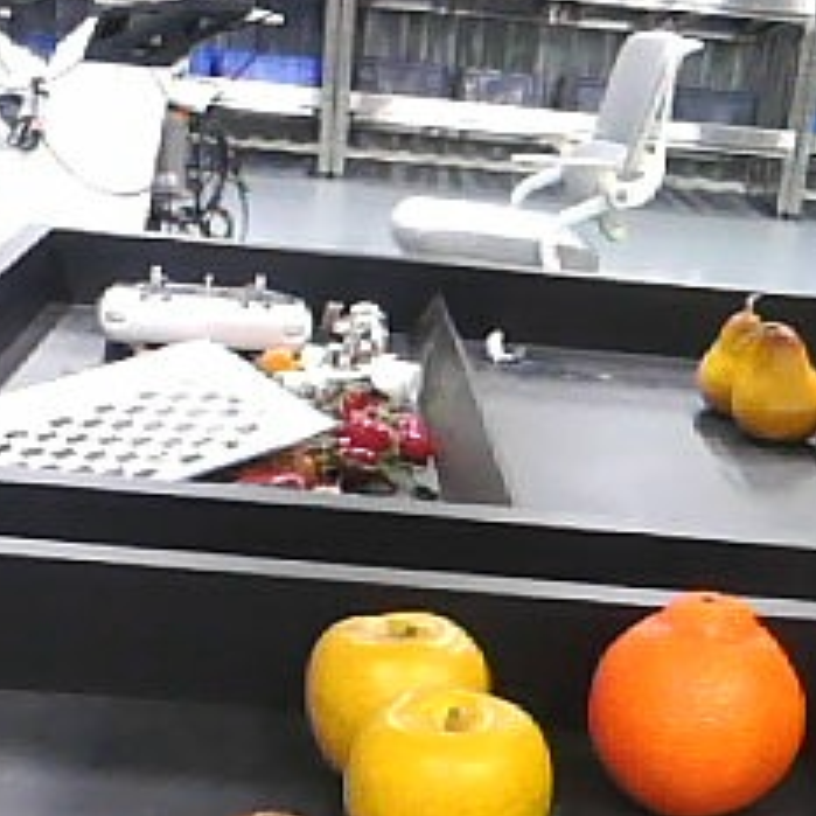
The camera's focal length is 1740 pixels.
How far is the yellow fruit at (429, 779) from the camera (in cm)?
65.6
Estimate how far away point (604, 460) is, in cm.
124.5
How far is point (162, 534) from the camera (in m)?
0.89
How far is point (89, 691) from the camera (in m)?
0.80
